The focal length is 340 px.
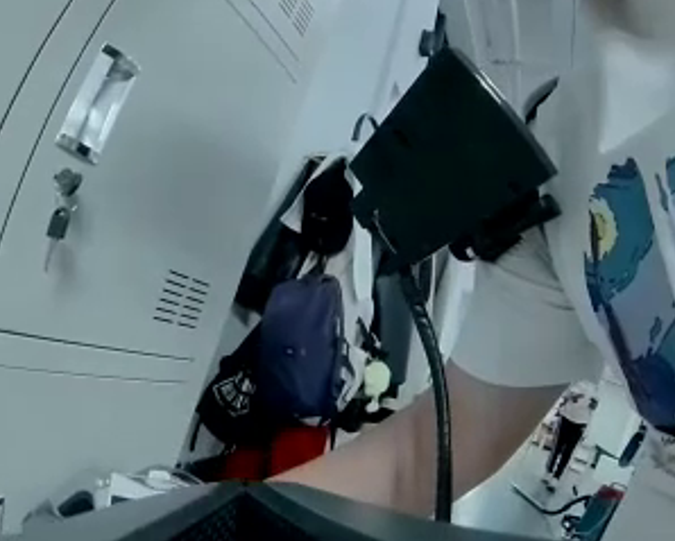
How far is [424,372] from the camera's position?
1270mm

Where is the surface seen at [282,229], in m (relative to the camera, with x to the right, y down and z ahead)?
(-0.172, -0.132, 1.080)

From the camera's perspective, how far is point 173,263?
33.0cm

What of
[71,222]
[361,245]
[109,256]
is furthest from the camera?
[361,245]

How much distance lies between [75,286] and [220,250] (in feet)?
0.58

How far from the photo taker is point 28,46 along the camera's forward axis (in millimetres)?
167

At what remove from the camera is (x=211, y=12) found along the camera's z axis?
0.31 m

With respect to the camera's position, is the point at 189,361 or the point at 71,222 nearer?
the point at 71,222

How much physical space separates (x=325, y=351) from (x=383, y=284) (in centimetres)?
46.8

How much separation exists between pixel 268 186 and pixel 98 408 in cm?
34.1

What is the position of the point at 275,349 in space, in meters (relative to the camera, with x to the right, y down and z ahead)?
(-0.142, 0.186, 0.778)

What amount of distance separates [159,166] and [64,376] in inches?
8.76

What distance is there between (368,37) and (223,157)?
159.8 cm

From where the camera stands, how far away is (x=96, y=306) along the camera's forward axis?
10.14 inches

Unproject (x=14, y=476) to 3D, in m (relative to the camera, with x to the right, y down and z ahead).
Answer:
(-0.295, 0.191, 0.190)

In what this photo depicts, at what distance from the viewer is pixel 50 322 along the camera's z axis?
8.67 inches

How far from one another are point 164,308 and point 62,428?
165 mm

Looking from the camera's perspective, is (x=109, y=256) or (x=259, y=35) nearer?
(x=109, y=256)

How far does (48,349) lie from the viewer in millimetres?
219

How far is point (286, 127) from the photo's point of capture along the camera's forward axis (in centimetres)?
45.6

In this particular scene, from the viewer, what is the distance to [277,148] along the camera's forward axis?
17.62 inches

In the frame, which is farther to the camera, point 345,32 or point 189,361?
point 345,32

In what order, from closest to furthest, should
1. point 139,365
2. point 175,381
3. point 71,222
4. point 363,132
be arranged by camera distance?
point 71,222 → point 139,365 → point 175,381 → point 363,132
